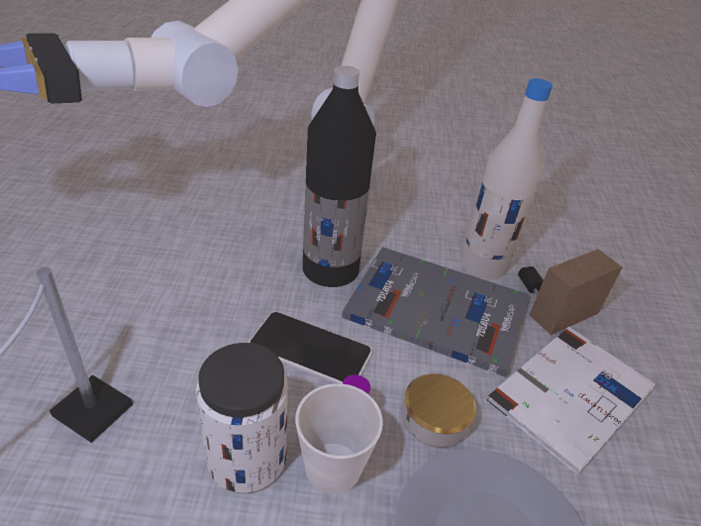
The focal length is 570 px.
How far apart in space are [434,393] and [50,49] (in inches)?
21.95

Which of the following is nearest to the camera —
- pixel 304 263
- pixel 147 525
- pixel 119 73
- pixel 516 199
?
pixel 147 525

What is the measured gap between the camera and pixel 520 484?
0.622 metres

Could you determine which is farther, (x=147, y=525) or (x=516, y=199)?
(x=516, y=199)

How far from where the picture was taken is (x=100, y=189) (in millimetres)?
991

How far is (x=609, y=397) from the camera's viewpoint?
0.727 metres

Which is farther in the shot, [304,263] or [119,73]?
[304,263]

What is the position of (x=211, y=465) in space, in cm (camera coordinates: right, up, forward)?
(-14.2, -20.7, 58.6)

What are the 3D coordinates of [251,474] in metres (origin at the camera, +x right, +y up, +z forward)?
(-0.099, -0.213, 0.575)

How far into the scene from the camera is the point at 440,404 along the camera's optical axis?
0.666m

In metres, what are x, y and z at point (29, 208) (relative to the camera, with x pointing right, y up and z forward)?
(-0.524, 0.089, 0.935)

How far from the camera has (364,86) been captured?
919 millimetres

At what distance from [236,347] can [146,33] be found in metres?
1.293

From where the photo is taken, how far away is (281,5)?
69.3 centimetres

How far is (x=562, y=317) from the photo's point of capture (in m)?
0.798

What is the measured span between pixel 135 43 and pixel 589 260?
637 mm

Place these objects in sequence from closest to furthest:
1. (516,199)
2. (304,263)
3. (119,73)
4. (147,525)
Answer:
1. (147,525)
2. (119,73)
3. (516,199)
4. (304,263)

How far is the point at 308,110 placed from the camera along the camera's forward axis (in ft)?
4.218

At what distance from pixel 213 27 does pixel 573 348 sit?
24.19 inches

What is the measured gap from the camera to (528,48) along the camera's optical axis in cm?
171.4

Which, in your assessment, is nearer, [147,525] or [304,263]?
[147,525]

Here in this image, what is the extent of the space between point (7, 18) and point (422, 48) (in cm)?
113.3

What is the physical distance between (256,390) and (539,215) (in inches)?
27.74
